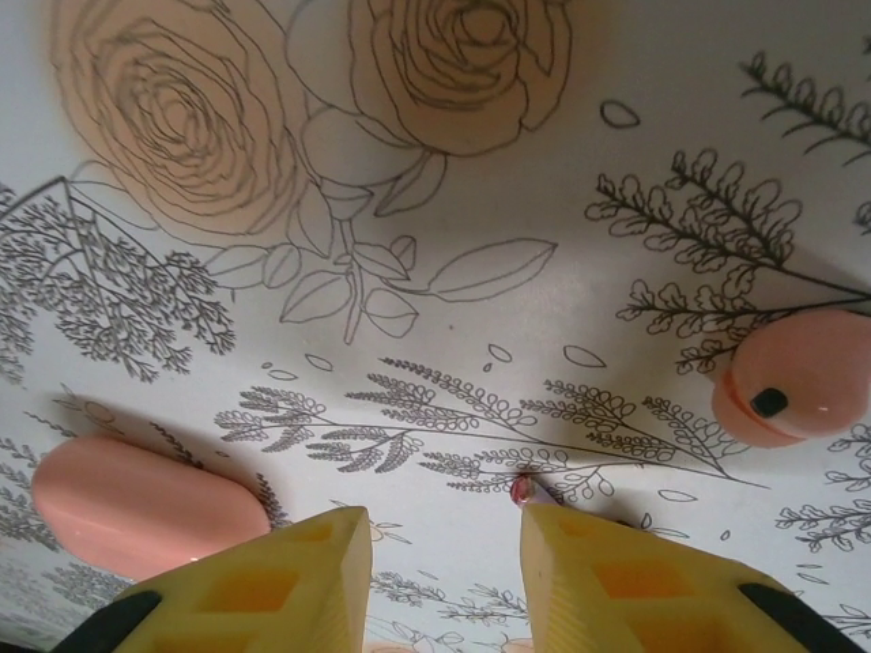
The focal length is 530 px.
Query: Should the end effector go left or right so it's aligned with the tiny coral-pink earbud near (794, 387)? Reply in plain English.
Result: My answer: right.
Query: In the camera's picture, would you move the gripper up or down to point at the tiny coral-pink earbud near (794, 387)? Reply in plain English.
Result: Camera frame says up.
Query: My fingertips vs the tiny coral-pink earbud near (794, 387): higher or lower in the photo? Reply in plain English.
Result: The fingertips are lower in the photo.
